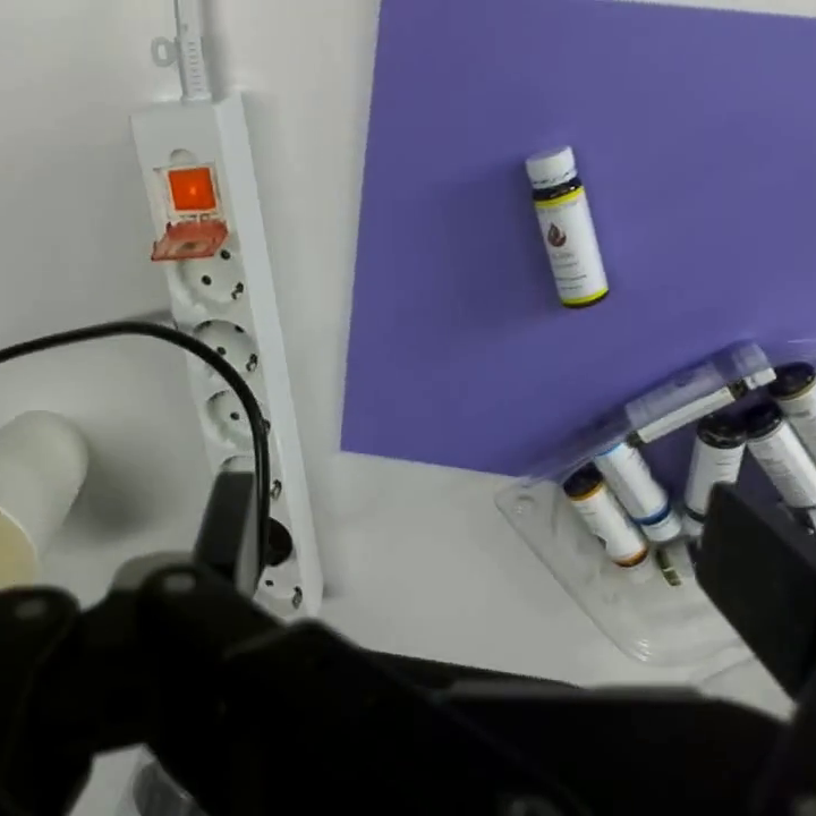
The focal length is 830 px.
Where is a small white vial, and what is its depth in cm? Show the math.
Pixel: (562, 207)
Endpoints: (547, 151), (587, 305)
Span in the image = √((587 − 547)² + (305 − 151)²) = 159 px
True span ≈ 8.0 cm
Distance from the camera = focal length × true span / span in the image = 830 × 8.0 / 159 = 41.8 cm
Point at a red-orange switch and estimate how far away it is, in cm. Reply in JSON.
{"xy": [194, 196], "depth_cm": 41.6}
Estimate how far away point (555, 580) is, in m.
0.545
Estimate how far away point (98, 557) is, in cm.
59.7
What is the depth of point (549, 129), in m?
0.408
